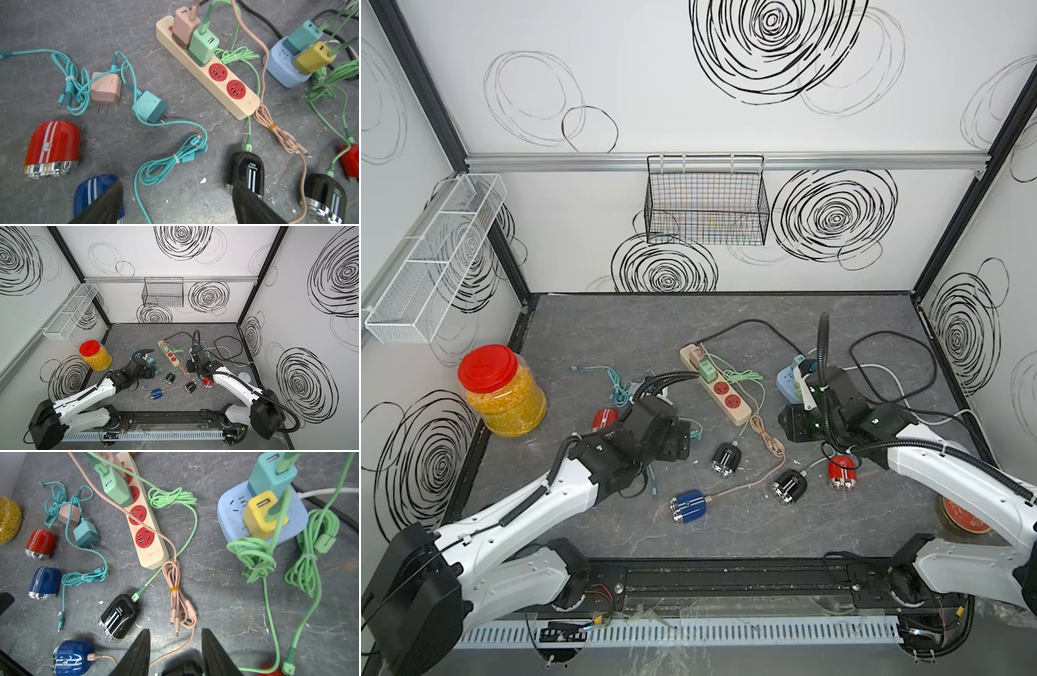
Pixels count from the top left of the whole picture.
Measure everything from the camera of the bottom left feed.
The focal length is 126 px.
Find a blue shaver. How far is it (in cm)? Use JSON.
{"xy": [72, 657], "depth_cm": 22.5}
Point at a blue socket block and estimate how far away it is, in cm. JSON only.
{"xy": [231, 516], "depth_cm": 18.6}
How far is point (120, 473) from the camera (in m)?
0.225
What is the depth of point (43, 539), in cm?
30.5
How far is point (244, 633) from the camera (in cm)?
18.6
